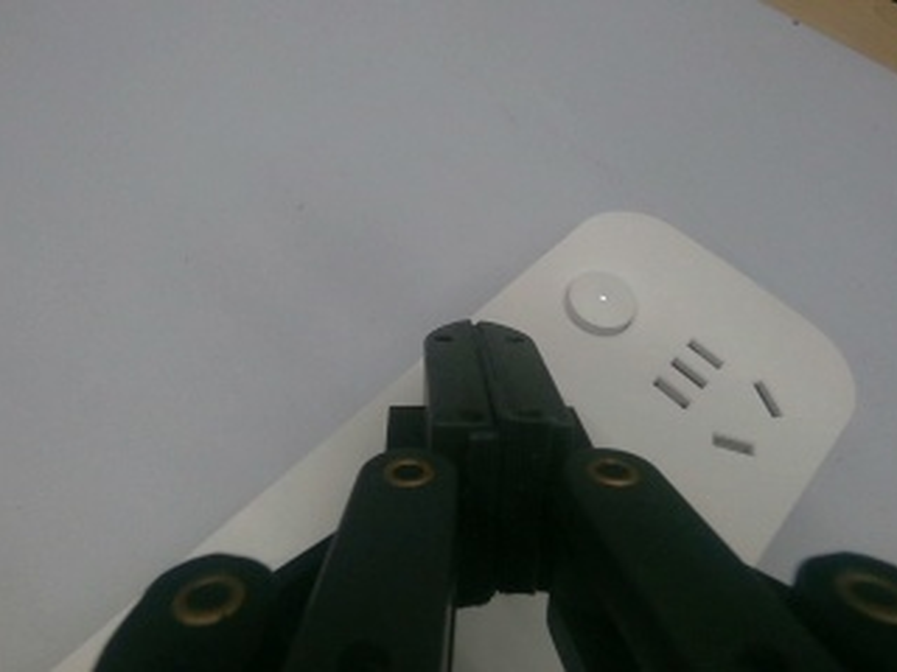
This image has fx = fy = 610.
Q: Is it left or right that the round button needs to move in order to be horizontally centred in the image?
A: left
Q: How far should the socket at (x=716, y=393) move left/right, up/down and forward/back, in the camera's frame, to reach where the round button at (x=601, y=306) is? I need it in inches. Use signs: + is right and down and forward.
A: (-0.8, -0.7, +0.3)
Q: Hey, can you tell me if the round button is wider than 1 inch? Answer yes or no.
A: no
